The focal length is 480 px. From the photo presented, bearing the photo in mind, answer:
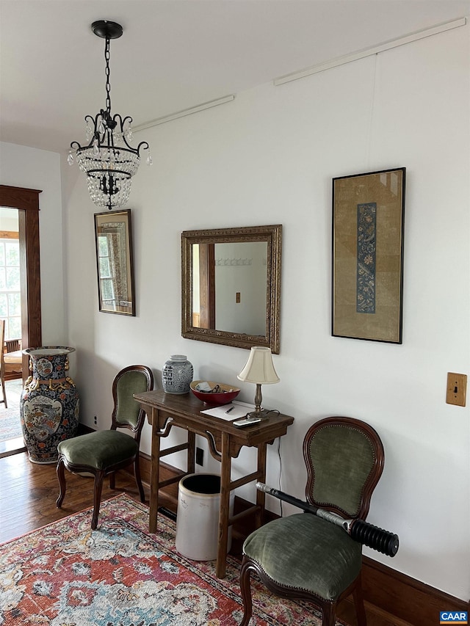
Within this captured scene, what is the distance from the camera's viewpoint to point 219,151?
113 inches

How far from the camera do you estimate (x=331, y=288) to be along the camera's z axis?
2.35m

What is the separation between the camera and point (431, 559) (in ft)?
6.83

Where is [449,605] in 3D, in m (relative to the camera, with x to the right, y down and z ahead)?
(0.90, 1.23, 2.02)

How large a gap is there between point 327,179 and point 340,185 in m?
0.11

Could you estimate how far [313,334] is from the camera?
246cm

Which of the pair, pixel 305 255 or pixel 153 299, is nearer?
pixel 305 255

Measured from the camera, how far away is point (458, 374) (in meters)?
1.97

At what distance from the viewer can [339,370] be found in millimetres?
2365

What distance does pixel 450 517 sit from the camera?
202 centimetres

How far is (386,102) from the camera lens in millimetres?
2137

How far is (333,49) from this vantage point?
2180 millimetres

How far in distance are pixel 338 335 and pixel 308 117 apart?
111 cm

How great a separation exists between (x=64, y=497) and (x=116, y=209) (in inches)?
82.3

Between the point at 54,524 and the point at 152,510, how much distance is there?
2.03 ft

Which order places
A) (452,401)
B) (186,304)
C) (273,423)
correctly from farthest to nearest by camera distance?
(186,304), (273,423), (452,401)

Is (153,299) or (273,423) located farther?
(153,299)

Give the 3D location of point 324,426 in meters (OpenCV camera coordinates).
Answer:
(0.43, 0.55, 2.31)

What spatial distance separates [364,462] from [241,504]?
3.28ft

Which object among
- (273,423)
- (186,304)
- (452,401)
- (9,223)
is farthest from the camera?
(9,223)

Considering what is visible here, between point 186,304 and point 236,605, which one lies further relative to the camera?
point 186,304

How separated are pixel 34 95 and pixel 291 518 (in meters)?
2.68

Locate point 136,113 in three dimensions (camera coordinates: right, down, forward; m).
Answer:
(-0.64, -1.30, 3.12)
